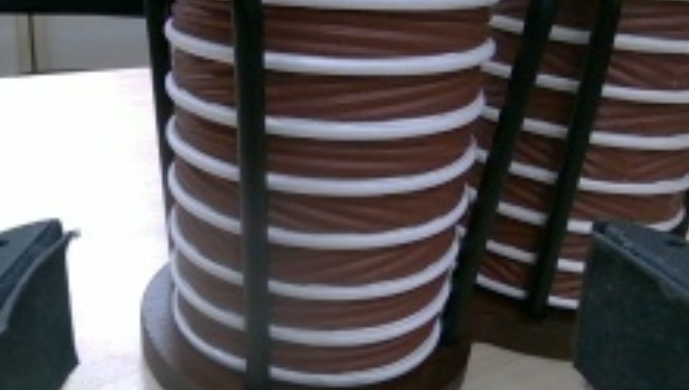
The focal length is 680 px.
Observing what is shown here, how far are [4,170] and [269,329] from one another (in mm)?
222

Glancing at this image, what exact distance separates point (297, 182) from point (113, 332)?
3.97 inches

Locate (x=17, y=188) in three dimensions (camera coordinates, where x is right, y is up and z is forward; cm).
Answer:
(-15.8, 0.3, 31.0)

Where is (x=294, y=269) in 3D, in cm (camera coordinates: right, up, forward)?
(-1.3, -1.9, 17.2)

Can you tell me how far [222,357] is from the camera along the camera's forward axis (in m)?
0.19

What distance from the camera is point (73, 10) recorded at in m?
1.03

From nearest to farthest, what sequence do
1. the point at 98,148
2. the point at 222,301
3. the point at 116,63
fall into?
the point at 222,301
the point at 98,148
the point at 116,63

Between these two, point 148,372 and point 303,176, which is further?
point 148,372

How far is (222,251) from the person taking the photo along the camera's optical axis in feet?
0.58

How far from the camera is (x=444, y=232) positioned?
7.40 inches

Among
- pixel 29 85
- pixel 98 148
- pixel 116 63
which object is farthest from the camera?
pixel 116 63

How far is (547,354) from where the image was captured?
0.771ft

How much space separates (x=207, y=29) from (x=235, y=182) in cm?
3.7

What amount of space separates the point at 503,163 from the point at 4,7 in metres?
1.02

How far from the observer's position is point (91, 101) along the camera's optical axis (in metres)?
0.45

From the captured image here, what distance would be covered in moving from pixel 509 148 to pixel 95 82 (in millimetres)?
388

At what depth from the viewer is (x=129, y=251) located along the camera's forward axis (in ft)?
0.88

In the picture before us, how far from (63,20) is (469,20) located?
1.50 meters

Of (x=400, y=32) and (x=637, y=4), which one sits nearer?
(x=400, y=32)

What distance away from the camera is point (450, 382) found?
200 mm

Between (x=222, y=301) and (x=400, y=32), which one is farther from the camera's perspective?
(x=222, y=301)

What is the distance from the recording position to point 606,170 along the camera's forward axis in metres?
0.22

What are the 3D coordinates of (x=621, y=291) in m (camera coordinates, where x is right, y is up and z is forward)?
(0.036, -0.013, 0.094)
